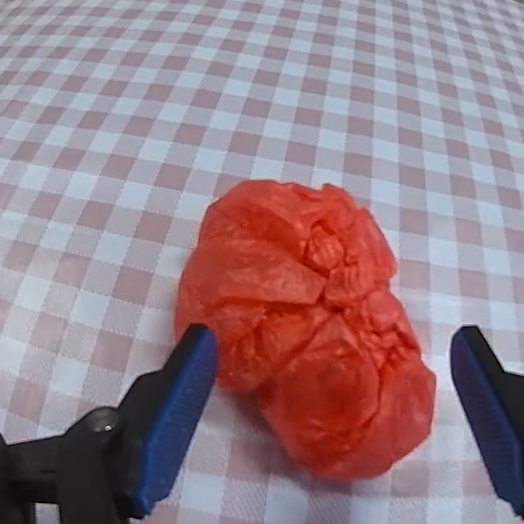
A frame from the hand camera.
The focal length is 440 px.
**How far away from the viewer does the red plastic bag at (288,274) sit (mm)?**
127 millimeters.

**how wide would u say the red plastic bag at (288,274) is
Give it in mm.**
65 millimeters.

